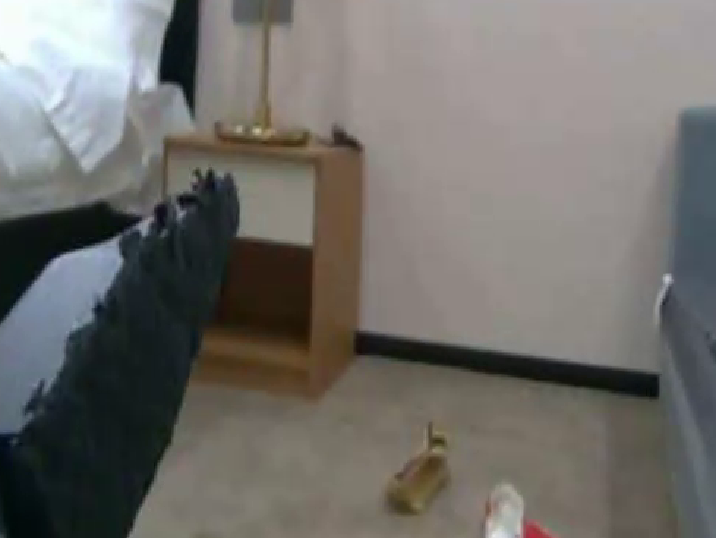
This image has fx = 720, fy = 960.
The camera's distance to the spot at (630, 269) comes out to 1.78 metres.
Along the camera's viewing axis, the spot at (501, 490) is 1.23 metres out.
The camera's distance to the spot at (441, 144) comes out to 1.91 metres.
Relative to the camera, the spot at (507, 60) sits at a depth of 1.83 metres.
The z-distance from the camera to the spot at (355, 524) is 1.27 metres.
